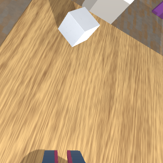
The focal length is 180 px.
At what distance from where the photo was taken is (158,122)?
40.0cm

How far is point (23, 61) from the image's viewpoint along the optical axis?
0.959 ft

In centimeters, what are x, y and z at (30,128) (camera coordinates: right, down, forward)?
(-7.5, 6.8, 25.5)

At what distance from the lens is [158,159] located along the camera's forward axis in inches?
14.09

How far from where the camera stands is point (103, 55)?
15.92 inches

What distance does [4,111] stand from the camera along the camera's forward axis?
244mm

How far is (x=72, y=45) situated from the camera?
14.30 inches

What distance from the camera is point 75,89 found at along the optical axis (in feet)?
1.07

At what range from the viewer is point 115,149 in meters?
0.32

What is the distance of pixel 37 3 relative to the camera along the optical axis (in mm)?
367

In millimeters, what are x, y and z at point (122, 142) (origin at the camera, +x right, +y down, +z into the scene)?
(69, 105, 331)
